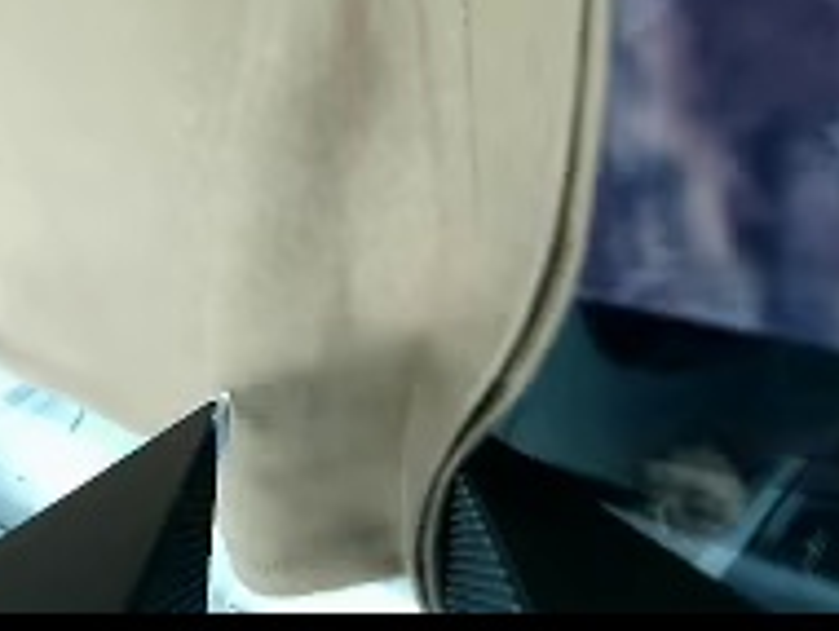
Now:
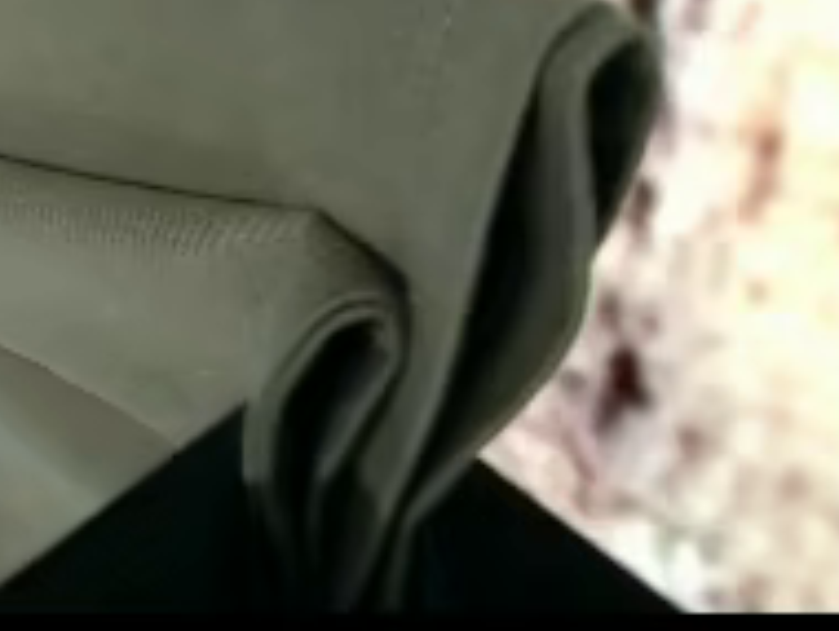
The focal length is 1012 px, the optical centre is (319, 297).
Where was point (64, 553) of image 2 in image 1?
on the gripper
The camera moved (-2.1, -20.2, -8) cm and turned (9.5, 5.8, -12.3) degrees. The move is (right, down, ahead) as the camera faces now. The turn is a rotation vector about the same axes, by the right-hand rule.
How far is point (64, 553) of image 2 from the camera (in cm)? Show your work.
In image 1: it moves with the camera, so can't triangulate
Depth: about 13.4 cm
